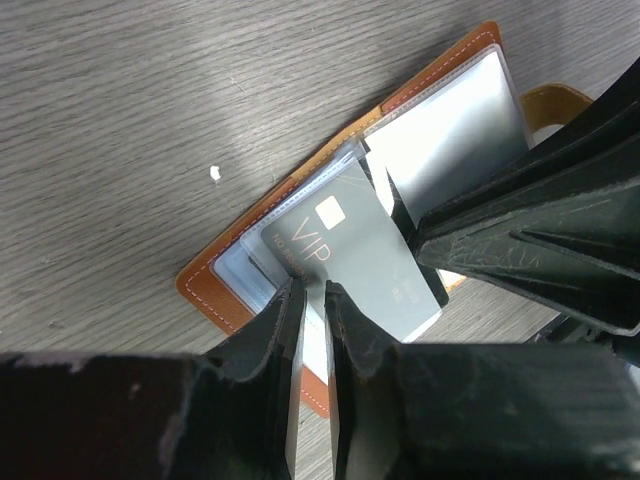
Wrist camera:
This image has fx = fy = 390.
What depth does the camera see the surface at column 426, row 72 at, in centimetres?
14.7
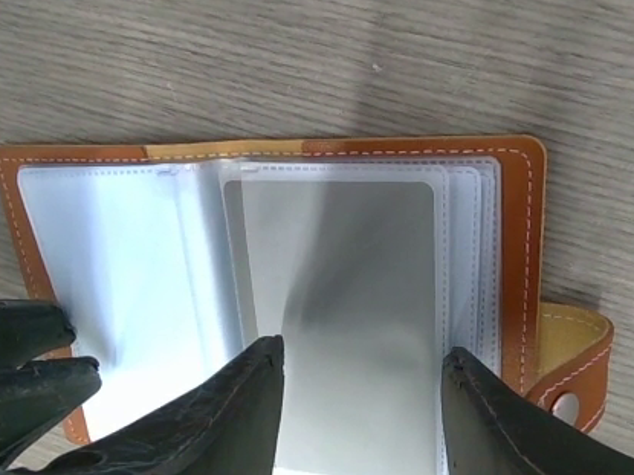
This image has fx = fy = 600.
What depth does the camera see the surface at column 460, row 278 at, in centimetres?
14.2
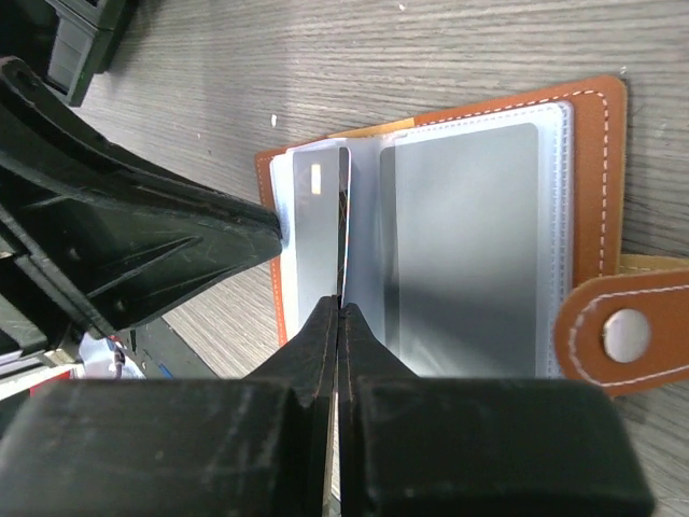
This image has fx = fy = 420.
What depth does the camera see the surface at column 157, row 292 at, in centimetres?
18.5
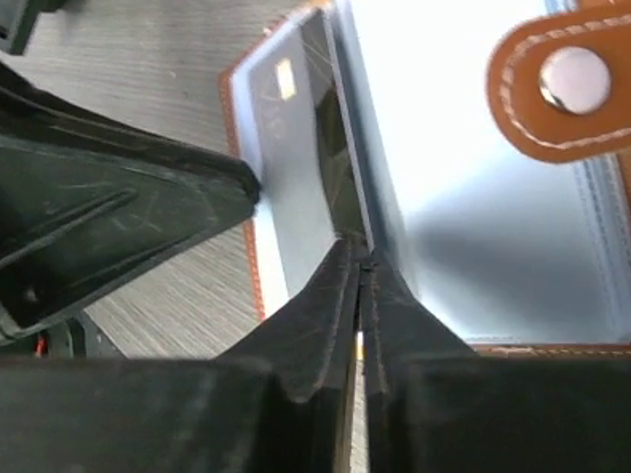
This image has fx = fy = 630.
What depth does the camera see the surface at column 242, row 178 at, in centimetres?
20.1
